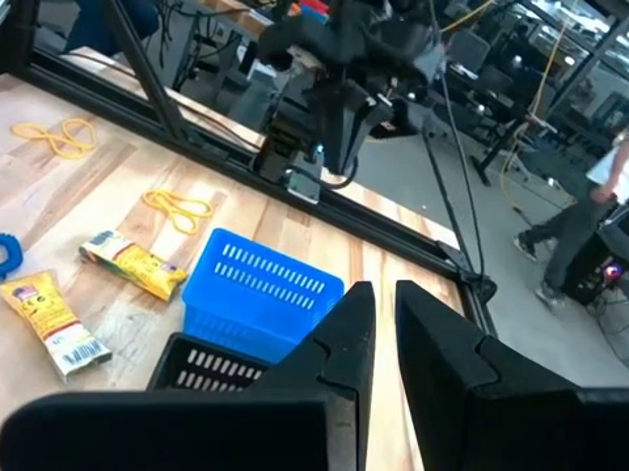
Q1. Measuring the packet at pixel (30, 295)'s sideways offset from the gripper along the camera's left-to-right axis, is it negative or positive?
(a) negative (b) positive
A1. (a) negative

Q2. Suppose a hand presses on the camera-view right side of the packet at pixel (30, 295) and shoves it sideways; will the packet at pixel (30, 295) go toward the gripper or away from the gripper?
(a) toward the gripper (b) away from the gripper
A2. (b) away from the gripper

